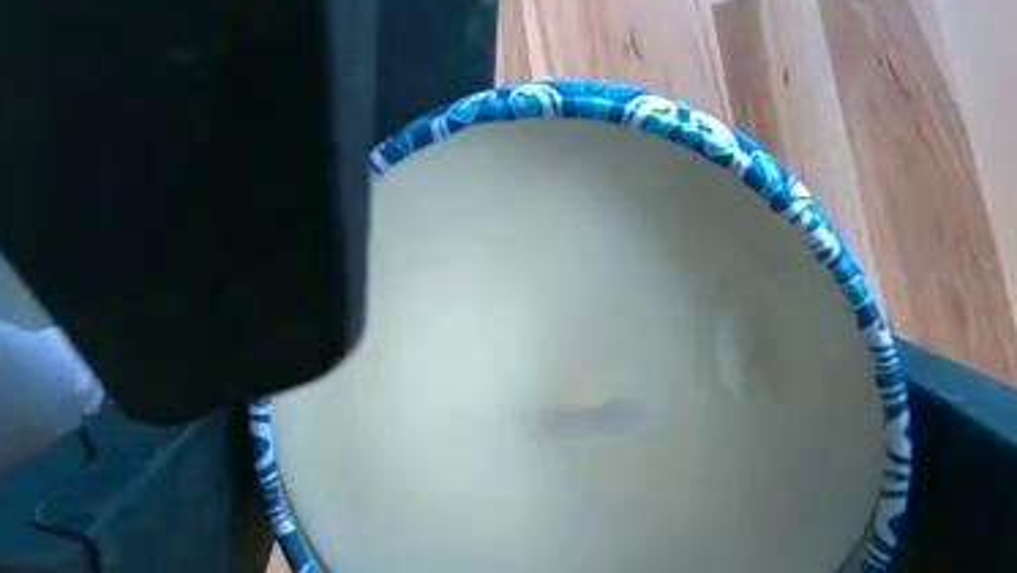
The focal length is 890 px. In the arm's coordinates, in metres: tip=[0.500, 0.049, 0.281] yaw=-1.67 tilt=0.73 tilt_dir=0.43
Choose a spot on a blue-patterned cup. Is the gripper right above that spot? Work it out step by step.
Blue-patterned cup: pixel (584, 386)
Spot straight below the gripper: (574, 349)
Error right in the image: about 0.003 m
Error up in the image: about -0.005 m
Image right, in the arm's axes = (cos(yaw), sin(yaw)) = (cos(-1.67), sin(-1.67)) = (-0.099, -0.995)
Image up, in the arm's axes = (-sin(yaw), cos(yaw)) = (0.995, -0.099)
Move = error right * image right + error up * image up = 0.003 * (-0.099, -0.995) + (-0.005) * (0.995, -0.099) = (-0.005, -0.002) m
New position = tip + move = (0.500, 0.049) + (-0.005, -0.002) = (0.495, 0.047) m
Distance to move = sqrt((-0.005)^2 + (-0.002)^2) = 0.005 m
Lined up (within 0.02 m)? 0.005 < 0.02, so yes
